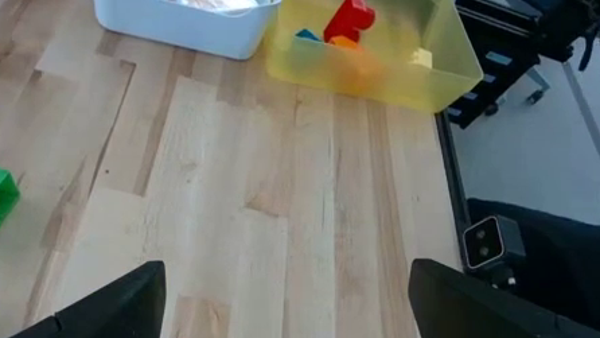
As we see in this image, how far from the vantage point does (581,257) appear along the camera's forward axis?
79.5cm

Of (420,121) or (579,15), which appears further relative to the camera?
(579,15)

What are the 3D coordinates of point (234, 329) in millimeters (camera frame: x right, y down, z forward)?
(-51, 124, 327)

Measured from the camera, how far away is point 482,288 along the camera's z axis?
0.089 metres

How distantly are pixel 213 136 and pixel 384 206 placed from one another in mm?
188

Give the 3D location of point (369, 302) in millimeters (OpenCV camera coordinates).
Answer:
(60, 118, 386)

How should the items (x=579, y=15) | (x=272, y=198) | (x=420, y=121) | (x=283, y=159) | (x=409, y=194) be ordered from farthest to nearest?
(x=579, y=15)
(x=420, y=121)
(x=409, y=194)
(x=283, y=159)
(x=272, y=198)

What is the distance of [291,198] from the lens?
1.378 ft

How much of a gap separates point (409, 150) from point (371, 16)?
0.550 ft

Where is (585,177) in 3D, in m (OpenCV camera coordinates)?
(1.370, 0.045, 2.253)

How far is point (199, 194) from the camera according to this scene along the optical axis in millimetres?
384

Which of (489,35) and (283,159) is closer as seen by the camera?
(283,159)

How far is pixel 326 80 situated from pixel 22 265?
14.40 inches

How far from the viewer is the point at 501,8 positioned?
77.4 cm

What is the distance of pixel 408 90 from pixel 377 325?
0.284 metres

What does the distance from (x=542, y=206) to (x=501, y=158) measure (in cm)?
27.1

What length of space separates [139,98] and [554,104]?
263.5 centimetres

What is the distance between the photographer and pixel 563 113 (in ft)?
8.263

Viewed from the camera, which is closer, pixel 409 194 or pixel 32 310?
pixel 32 310

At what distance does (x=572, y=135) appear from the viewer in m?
2.426

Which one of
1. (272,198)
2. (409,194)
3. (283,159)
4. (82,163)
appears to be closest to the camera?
(82,163)

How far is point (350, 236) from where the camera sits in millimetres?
420

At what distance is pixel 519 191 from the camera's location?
1.999 meters
